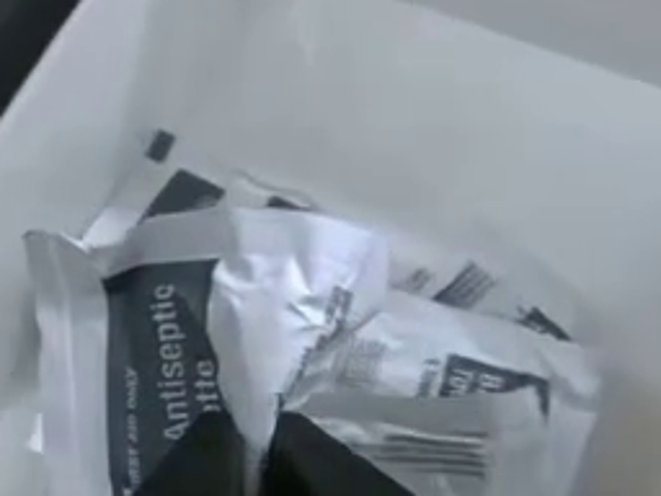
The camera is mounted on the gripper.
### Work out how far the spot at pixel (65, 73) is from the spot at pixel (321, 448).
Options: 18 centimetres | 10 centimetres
10 centimetres

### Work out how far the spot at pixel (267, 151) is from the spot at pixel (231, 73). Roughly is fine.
2 centimetres

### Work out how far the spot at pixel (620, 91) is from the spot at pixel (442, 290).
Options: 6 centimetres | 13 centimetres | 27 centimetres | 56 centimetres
6 centimetres

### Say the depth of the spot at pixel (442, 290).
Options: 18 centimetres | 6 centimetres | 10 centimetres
18 centimetres

